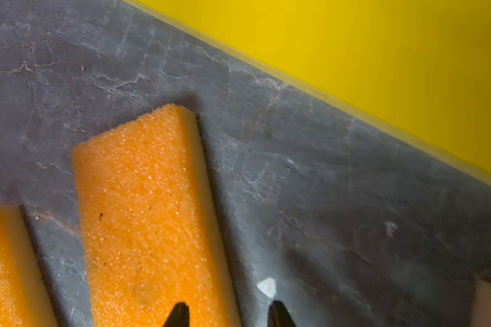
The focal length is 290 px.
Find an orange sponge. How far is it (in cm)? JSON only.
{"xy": [148, 220], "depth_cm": 14.3}
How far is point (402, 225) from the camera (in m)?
0.12
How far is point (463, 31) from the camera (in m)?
0.11
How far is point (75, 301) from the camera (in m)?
0.17
